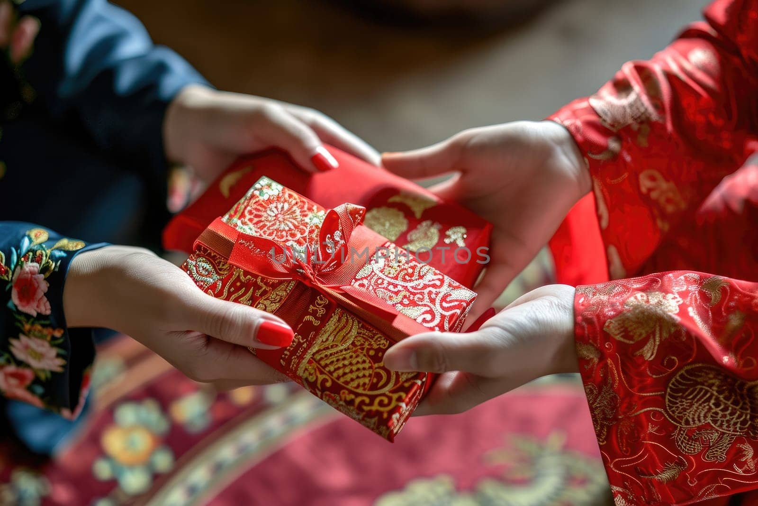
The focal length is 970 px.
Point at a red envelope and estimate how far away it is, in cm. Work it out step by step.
Pixel: (358, 187)
Opposite edges: (208, 187), (491, 231)
Span in pixels = sqrt((491 - 208)^2 + (231 - 187)^2) = 286 px
Physical span: about 15.5 cm
Depth = focal length * physical span / span in pixels = 970 * 15.5 / 286 = 52.6 cm
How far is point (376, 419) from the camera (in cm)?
45.4
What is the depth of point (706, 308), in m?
0.447
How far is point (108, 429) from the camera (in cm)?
60.3
